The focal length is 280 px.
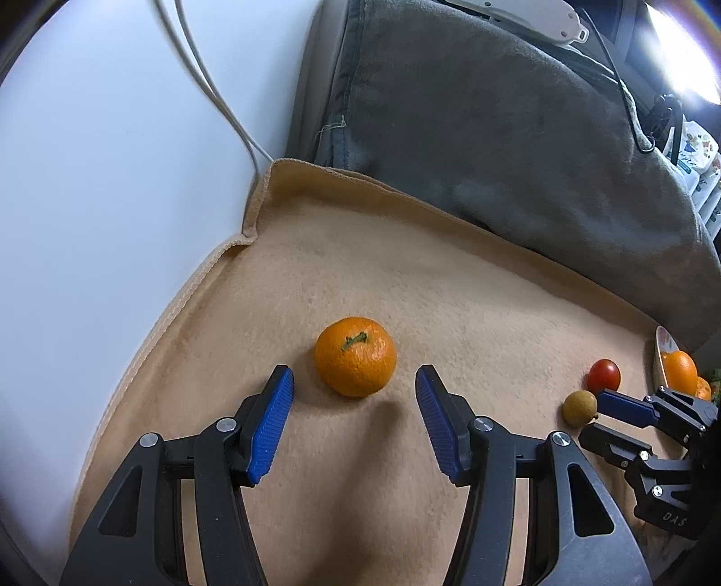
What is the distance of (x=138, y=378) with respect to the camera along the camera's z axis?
3.78 inches

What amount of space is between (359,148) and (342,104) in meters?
0.040

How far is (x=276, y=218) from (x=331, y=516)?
0.181 meters

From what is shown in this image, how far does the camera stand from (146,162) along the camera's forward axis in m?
0.071

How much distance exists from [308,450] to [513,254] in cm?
22.1

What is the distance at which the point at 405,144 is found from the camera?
0.191 metres

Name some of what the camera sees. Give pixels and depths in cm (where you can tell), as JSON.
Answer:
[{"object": "beige blanket", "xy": [473, 293], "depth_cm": 18.5}, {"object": "mandarin", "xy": [355, 355], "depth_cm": 11.2}, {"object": "white wall", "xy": [112, 180]}, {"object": "grey cushion", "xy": [495, 135], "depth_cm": 16.5}]

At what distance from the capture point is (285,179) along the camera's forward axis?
0.568 ft

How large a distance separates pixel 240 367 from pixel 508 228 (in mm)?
224

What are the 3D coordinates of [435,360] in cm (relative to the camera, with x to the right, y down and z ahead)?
(4.5, 3.4, 14.7)

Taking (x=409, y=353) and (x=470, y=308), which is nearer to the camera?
(x=409, y=353)

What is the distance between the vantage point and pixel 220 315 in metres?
0.135

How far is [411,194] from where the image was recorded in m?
0.213

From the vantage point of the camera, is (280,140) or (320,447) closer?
(320,447)

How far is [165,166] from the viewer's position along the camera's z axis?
83 millimetres

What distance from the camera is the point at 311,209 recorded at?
192mm

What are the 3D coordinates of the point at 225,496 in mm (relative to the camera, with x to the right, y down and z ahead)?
(-31, 47, 48)

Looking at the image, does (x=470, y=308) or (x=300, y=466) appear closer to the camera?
(x=300, y=466)
